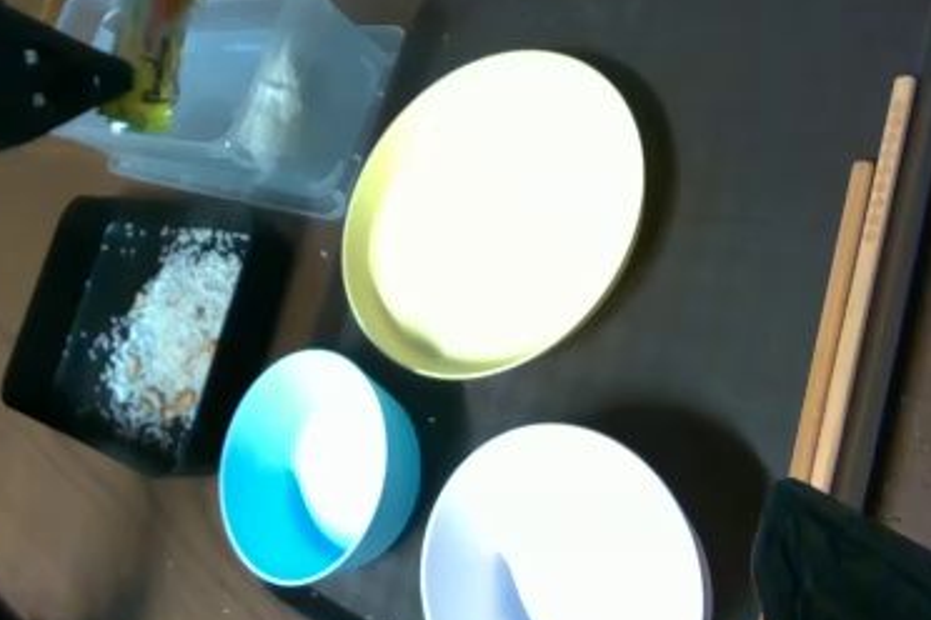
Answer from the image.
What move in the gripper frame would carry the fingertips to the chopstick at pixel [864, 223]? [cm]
The gripper should go 20.0 cm right, 4.8 cm down and 22.5 cm forward.
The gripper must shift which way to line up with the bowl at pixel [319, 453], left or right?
Left!
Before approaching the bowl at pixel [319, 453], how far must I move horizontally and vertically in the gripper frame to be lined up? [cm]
To line the gripper up with the bowl at pixel [319, 453] in its own frame, it should move 2.2 cm left and 22.3 cm down.
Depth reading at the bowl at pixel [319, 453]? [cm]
Estimated at 46.4 cm.
